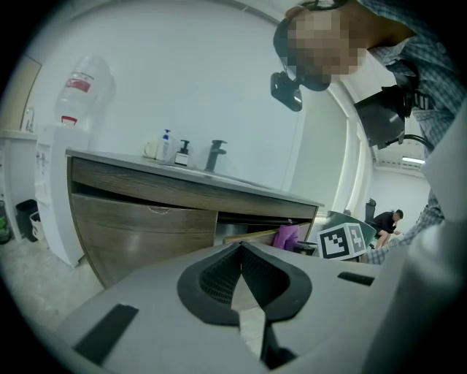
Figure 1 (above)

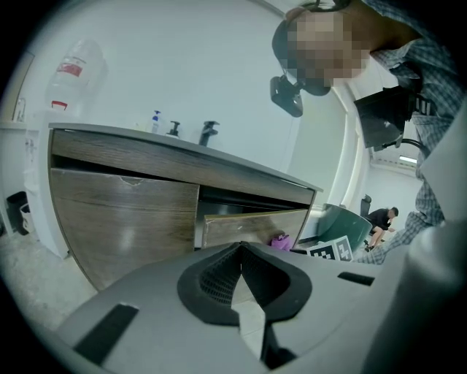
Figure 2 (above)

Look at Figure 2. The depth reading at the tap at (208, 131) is 48.2 cm.
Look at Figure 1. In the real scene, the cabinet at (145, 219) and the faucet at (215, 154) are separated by 47.9 cm, point to point.
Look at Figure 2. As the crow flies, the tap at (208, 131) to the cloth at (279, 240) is 52.5 cm.
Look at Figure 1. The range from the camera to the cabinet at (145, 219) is 18.9 cm.
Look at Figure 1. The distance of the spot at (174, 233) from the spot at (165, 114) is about 67.8 cm.
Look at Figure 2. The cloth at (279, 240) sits 29.3 cm from the camera.
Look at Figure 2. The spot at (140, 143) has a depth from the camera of 14.1 cm.
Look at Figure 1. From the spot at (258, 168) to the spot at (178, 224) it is 68.0 cm.
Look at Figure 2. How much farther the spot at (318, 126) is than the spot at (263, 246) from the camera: 97.2 cm.
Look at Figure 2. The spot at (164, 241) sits 20.2 cm from the camera.
